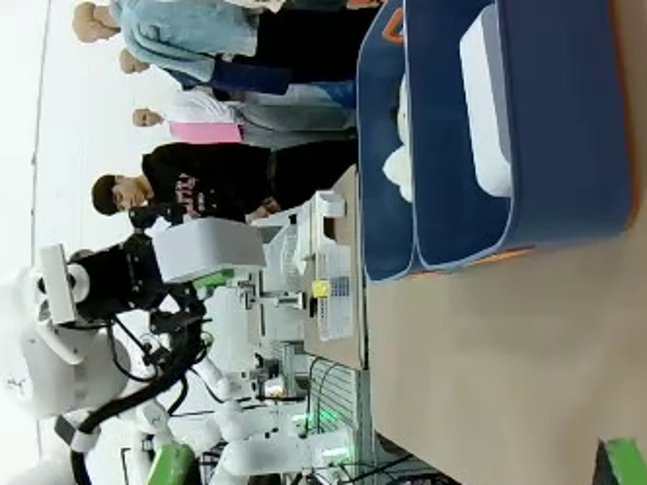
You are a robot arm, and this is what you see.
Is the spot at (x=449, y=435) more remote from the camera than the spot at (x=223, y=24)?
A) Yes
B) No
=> B) No
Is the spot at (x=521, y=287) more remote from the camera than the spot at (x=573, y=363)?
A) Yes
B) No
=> A) Yes
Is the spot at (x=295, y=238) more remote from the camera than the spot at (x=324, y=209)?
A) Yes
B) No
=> A) Yes
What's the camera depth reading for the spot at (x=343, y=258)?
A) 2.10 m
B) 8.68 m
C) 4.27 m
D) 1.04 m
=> A) 2.10 m
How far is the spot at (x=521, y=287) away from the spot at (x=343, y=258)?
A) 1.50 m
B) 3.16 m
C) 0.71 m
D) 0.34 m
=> A) 1.50 m
